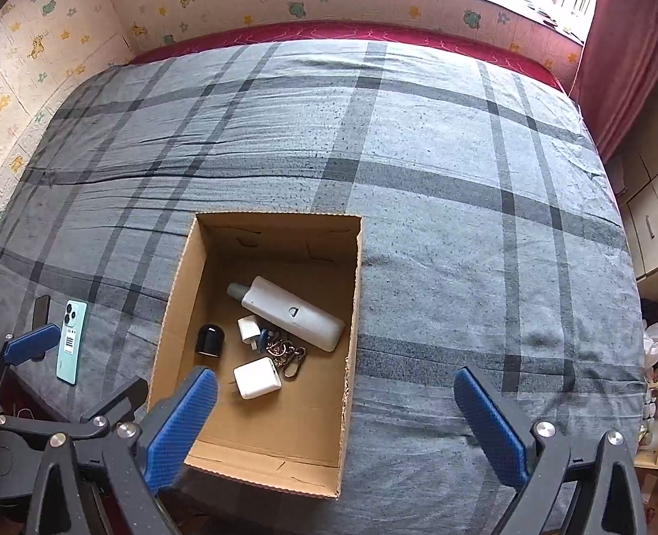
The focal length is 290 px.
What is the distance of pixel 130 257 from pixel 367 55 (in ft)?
2.415

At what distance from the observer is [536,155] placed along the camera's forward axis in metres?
0.486

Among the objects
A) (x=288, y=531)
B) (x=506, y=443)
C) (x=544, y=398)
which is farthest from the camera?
(x=544, y=398)

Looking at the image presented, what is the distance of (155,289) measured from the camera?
421 millimetres

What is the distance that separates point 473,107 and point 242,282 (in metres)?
0.620

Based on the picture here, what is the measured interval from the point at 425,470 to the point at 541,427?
0.309m

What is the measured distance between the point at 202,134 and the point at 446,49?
2.687 ft

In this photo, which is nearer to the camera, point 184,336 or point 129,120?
point 184,336

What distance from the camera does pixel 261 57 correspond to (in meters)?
0.665

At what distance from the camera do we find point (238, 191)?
489mm

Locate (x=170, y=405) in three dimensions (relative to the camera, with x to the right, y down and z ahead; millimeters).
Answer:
(-57, 48, 84)

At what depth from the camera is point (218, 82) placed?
639mm

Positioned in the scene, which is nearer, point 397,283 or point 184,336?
point 184,336

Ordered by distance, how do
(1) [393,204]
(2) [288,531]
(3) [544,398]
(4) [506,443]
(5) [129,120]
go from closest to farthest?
(4) [506,443], (2) [288,531], (3) [544,398], (1) [393,204], (5) [129,120]

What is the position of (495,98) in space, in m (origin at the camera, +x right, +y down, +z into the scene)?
(0.411, -0.434, 0.553)

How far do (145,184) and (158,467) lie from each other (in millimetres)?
624

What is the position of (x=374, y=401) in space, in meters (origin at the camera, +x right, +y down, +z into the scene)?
(0.057, 0.167, 0.334)

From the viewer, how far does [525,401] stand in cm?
30.6

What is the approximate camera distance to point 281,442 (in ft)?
1.046

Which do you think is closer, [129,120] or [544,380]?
[544,380]

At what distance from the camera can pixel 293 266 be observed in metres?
0.417

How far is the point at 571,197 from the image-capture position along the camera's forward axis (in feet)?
1.439

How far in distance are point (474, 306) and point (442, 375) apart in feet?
0.361
